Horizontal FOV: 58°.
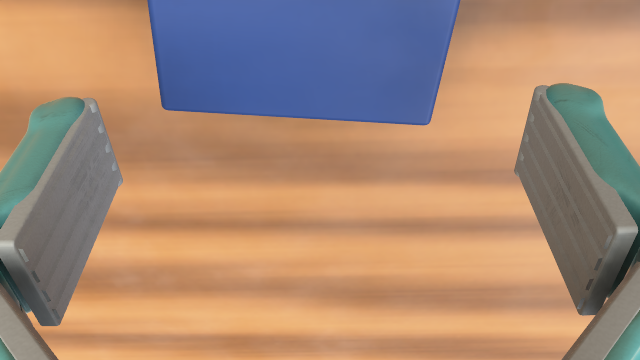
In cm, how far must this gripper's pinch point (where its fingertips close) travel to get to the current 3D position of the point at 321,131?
10.2

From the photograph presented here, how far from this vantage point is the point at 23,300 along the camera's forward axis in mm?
112

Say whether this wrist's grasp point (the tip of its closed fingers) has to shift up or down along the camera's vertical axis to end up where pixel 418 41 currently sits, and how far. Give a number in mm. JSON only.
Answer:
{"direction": "up", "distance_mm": 26}

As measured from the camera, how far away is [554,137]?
11.6 cm

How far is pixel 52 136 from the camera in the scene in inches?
4.58

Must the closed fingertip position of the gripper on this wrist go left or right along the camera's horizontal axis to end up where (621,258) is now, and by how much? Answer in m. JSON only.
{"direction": "right", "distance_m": 0.052}

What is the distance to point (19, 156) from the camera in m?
0.113

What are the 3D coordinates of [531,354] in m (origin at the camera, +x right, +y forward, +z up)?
(0.128, 0.352, -0.106)

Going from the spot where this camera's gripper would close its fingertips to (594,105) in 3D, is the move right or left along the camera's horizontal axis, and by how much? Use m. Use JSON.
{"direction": "right", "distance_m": 0.057}

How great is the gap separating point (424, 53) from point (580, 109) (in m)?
0.050

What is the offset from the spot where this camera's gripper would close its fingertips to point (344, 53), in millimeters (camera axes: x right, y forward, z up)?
(8, 21, 23)

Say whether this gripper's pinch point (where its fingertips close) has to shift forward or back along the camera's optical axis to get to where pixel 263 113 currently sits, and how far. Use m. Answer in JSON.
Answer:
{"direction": "forward", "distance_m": 0.034}

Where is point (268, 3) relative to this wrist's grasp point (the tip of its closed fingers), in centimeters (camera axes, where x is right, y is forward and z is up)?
(-1.2, 1.1, 3.4)

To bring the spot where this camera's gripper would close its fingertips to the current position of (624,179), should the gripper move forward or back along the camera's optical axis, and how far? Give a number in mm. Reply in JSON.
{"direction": "back", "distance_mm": 34}

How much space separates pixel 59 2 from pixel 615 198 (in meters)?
0.184

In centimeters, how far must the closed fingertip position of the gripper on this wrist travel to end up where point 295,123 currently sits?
10.0

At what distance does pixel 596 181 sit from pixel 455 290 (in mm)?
216

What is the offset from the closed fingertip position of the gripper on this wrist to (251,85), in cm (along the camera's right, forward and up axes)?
(-1.8, 2.8, 1.6)

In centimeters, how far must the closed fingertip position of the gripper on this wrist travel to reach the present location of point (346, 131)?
10.3

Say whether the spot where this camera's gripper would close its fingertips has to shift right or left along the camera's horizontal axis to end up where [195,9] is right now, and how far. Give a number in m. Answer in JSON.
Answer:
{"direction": "left", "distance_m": 0.031}
